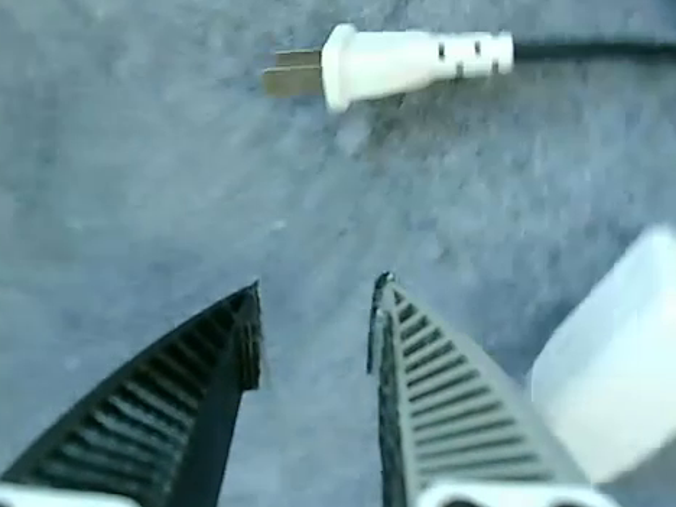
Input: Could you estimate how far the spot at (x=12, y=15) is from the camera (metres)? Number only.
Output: 0.21
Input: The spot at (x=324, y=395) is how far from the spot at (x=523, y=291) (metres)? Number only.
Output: 0.07
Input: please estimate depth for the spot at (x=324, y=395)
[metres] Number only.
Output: 0.20
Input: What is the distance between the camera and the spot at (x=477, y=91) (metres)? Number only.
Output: 0.17
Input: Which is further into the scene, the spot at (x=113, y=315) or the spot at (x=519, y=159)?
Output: spot at (x=113, y=315)
